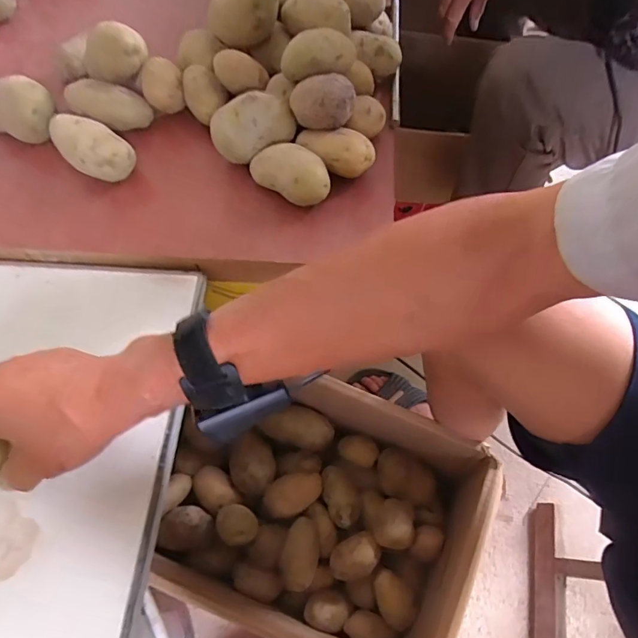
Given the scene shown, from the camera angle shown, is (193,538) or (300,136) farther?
(193,538)

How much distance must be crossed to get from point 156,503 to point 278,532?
257 mm

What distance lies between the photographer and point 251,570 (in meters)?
0.603

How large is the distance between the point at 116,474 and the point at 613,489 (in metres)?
0.411

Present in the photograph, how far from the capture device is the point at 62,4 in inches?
27.37

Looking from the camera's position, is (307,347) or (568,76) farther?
(568,76)

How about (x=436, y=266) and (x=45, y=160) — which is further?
(x=45, y=160)

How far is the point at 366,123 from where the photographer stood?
1.721ft

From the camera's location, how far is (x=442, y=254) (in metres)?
0.267

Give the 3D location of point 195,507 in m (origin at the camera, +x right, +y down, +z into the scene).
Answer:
(-0.162, 0.253, 0.620)

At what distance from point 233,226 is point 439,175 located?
44.8 centimetres

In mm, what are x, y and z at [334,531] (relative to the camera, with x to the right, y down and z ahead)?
(21, 284, 601)

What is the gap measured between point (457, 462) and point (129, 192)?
0.493m

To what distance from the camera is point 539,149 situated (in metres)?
0.598

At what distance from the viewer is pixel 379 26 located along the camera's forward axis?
0.605 meters

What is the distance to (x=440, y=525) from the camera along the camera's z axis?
0.612 m

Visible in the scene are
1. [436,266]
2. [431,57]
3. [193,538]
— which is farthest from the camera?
[431,57]

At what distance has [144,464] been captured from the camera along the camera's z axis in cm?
38.3

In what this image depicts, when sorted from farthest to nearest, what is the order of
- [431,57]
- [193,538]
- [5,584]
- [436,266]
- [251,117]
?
[431,57] > [193,538] > [251,117] > [5,584] > [436,266]

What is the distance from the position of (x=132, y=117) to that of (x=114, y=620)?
47.8cm

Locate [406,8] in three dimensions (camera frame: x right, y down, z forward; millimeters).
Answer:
(178, -603, 969)

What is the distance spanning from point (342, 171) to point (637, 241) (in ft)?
1.107

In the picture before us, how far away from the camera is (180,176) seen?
0.520 meters
